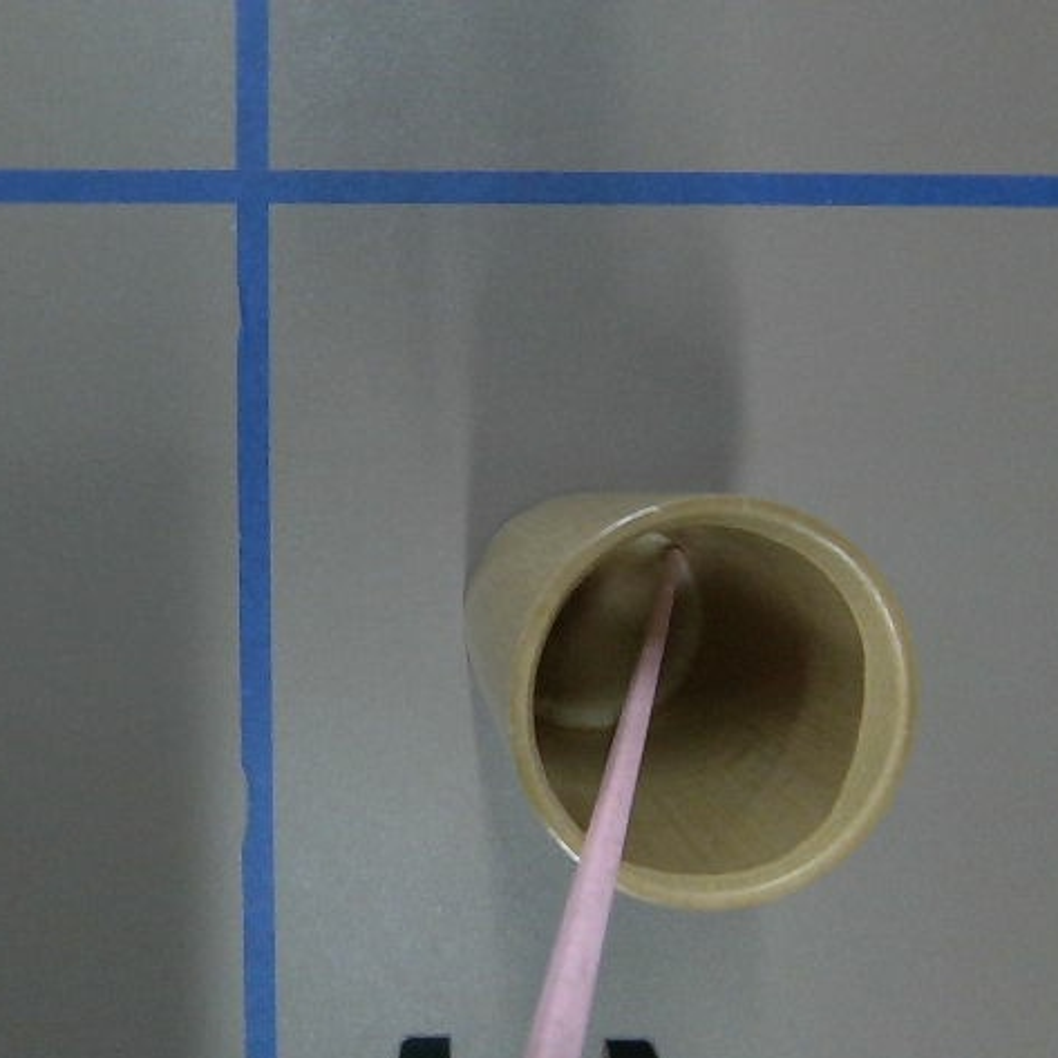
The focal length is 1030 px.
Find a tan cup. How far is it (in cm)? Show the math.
Location: (506, 649)
Edge pixels: (692, 495), (692, 907)
Size in pixels = 907 − 495 = 412 px
Real size ≈ 8.0 cm
Distance from the camera = focal length × real size / size in pixels = 1030 × 8.0 / 412 = 20.0 cm
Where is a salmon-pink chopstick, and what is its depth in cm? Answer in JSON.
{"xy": [611, 846], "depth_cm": 19.7}
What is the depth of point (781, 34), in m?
0.320
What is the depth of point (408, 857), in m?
0.329
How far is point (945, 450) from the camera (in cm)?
32.7
